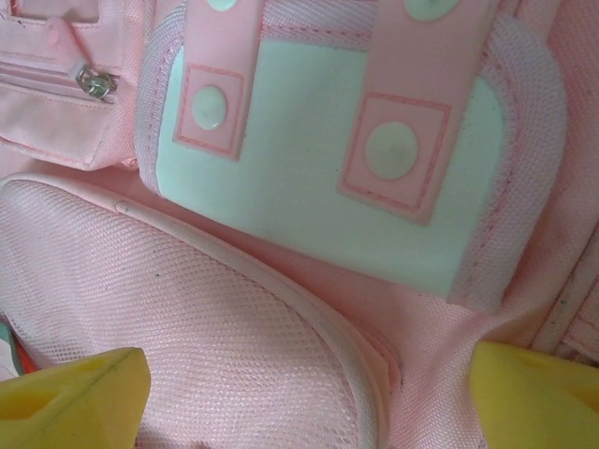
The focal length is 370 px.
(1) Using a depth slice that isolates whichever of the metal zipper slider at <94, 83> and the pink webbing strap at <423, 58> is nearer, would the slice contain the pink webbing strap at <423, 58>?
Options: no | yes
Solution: yes
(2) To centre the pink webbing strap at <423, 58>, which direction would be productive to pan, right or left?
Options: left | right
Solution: right
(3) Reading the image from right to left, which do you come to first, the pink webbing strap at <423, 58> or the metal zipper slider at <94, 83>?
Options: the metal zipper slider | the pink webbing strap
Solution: the pink webbing strap
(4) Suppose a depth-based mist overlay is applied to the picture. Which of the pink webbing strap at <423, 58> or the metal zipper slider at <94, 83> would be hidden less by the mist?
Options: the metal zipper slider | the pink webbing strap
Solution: the pink webbing strap
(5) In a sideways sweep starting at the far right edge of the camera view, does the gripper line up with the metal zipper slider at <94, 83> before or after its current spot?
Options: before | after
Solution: after
